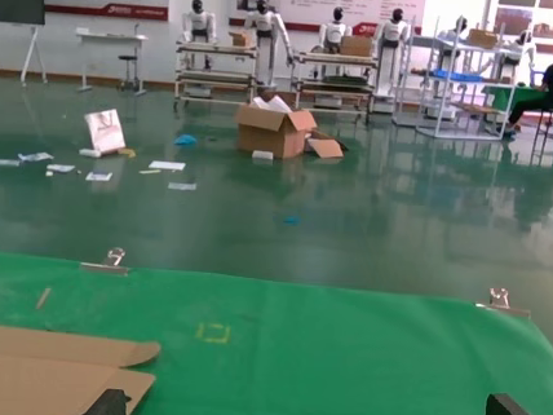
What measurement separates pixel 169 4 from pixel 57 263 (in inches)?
262.13

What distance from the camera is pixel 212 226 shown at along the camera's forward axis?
10.051ft

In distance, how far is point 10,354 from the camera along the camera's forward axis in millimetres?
558

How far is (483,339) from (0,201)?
3116mm

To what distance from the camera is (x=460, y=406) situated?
54.5cm

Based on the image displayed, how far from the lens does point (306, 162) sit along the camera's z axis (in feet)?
14.89

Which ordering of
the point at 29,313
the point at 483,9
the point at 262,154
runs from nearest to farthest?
the point at 29,313 → the point at 262,154 → the point at 483,9

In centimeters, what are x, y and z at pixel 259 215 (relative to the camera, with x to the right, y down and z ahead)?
(-11.3, 4.8, 328.9)

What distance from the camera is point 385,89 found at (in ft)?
22.28

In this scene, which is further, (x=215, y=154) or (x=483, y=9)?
(x=483, y=9)

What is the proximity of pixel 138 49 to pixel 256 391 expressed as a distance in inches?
273.44

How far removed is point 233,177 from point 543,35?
4.70 m

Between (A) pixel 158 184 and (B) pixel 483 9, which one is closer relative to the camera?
(A) pixel 158 184

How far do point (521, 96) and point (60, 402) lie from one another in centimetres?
635.5

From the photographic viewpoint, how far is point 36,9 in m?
6.40

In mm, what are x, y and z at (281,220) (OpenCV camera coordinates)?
(28, 81, 3252)

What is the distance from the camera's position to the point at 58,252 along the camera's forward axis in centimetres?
255.3

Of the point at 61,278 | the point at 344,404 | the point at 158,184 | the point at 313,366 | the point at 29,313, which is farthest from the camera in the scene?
the point at 158,184

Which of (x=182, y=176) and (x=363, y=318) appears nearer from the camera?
(x=363, y=318)

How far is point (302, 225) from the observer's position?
319.5 cm

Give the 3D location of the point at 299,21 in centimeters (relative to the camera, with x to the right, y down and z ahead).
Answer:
(30.5, -252.4, 676.6)

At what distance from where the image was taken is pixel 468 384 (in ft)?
1.91

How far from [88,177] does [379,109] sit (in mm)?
4469
